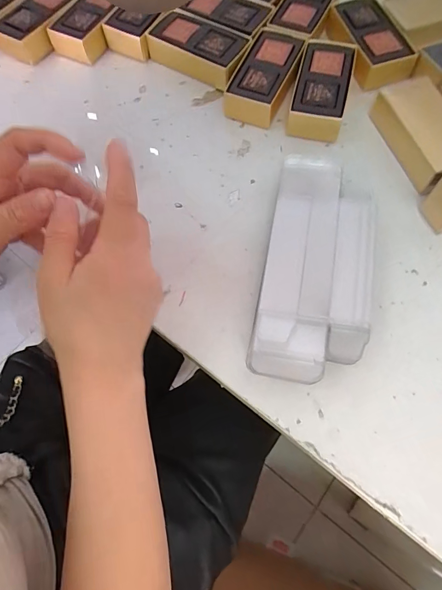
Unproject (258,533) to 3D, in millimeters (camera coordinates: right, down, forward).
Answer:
(91, 570, 877)

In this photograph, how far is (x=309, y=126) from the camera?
376 millimetres

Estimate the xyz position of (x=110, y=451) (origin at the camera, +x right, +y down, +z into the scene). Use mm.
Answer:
(-72, 102, 240)

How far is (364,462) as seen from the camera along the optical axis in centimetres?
27.7

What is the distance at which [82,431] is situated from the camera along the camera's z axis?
0.237 metres

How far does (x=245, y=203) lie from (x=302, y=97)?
0.408 feet

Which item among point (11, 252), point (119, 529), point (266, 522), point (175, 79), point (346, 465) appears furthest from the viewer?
point (11, 252)

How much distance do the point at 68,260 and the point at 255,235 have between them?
0.603 feet

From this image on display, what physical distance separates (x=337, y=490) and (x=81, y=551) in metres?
0.816

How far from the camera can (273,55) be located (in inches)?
15.86

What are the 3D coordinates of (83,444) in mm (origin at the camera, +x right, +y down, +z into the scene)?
(-89, 96, 237)

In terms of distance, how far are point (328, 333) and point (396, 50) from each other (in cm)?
33.2

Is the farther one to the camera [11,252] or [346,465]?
[11,252]

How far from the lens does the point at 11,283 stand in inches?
45.99

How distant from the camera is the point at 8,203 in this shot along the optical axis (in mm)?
232

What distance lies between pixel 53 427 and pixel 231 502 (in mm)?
235

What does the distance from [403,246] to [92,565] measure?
34.1cm

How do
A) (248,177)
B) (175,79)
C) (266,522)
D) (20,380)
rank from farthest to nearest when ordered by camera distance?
1. (266,522)
2. (20,380)
3. (175,79)
4. (248,177)

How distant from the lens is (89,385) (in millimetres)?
235

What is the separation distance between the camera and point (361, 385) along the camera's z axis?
29.8cm

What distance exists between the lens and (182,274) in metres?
0.343

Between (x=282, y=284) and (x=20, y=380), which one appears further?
(x=20, y=380)
